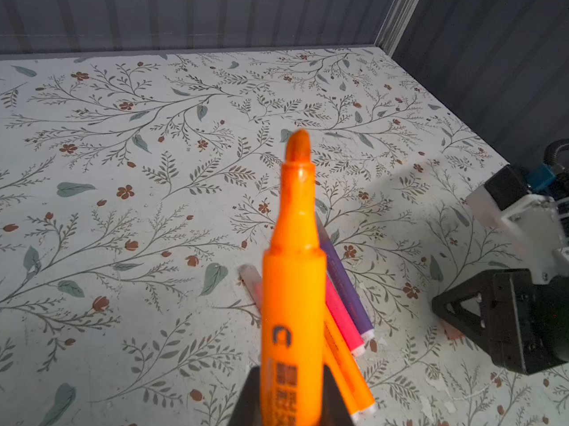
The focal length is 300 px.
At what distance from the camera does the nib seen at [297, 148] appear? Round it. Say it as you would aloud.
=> Seven centimetres
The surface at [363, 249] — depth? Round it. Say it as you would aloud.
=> Thirty-four centimetres
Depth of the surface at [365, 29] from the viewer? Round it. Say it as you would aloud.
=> Seventy centimetres
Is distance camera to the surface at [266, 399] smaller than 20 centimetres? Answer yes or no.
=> Yes
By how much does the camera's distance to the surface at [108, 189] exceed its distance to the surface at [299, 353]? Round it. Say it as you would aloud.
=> Twenty-four centimetres
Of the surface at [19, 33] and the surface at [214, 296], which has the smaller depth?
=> The surface at [214, 296]
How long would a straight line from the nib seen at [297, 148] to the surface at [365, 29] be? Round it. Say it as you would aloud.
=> Seventy-six centimetres
